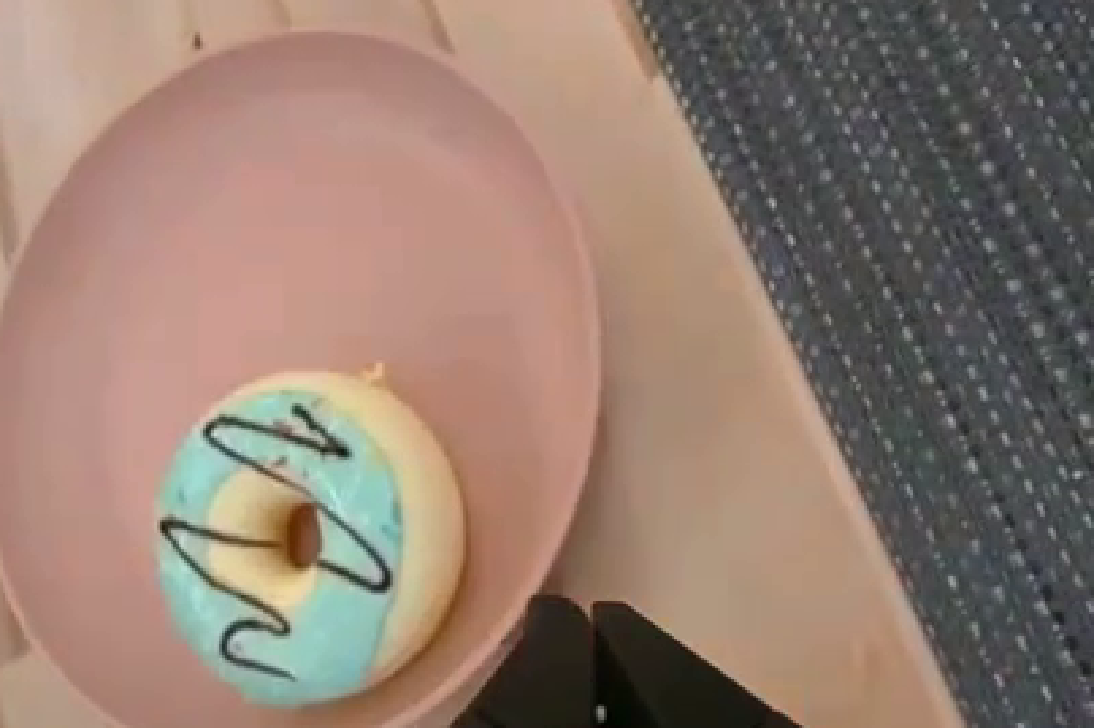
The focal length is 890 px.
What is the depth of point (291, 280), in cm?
25.3
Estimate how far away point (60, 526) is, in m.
0.261
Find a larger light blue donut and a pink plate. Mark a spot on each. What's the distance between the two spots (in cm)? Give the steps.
Larger light blue donut: at (293, 661), depth ≈ 20.6 cm
Pink plate: at (312, 217), depth ≈ 25.1 cm
Offset across the image ≈ 11.7 cm
Depth offset = 25.1 − 20.6 = 4.5 cm
Total distance = √(offset across the image² + depth offset²) = √(11.7² + 4.5²) = 12.5 cm
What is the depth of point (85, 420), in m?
0.270
